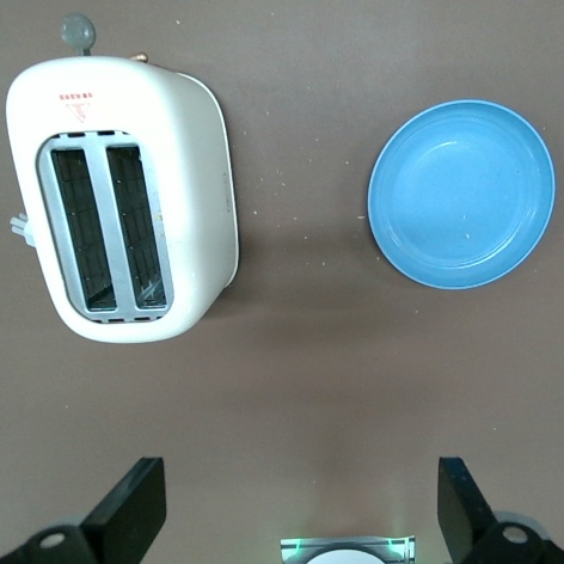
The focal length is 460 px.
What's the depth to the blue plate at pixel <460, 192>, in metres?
Around 0.506 metres
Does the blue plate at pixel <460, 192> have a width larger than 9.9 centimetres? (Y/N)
Y
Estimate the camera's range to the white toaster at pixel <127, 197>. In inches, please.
Around 14.7 inches
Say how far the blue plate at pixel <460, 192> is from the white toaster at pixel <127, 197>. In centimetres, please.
Around 33.5 centimetres
